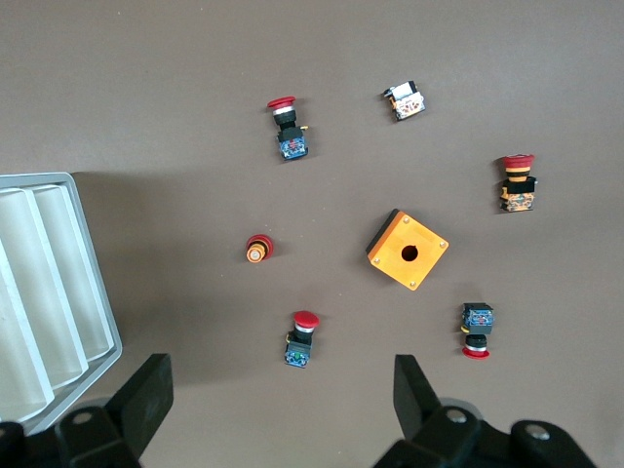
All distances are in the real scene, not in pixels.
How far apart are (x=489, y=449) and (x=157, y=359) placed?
0.373 ft

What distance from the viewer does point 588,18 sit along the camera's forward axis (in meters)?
0.481

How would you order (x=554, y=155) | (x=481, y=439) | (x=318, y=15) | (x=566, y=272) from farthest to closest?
(x=566, y=272), (x=554, y=155), (x=318, y=15), (x=481, y=439)

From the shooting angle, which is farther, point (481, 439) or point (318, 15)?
point (318, 15)

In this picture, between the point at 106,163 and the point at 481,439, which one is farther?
the point at 106,163

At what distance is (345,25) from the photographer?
0.485m

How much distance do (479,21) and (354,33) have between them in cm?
16.1

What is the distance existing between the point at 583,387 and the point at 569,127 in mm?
405

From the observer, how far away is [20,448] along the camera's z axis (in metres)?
0.097

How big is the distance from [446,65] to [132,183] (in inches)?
18.05

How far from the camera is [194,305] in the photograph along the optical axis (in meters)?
0.571

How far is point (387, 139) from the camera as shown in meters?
0.515

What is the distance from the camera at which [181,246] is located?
21.71 inches

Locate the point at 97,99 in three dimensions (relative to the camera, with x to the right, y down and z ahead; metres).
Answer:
(-0.296, -0.188, 0.509)

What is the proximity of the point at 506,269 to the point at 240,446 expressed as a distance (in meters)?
0.510

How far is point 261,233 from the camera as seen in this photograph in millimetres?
546

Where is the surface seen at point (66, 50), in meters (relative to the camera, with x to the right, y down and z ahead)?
(-0.329, -0.249, 0.496)

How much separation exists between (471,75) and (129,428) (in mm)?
539

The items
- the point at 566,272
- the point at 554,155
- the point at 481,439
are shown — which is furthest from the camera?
the point at 566,272

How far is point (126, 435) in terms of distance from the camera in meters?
0.116

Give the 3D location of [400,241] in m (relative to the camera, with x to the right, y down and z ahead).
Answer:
(0.109, 0.004, 0.482)

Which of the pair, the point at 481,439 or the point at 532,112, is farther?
the point at 532,112

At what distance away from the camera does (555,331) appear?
57.4 centimetres
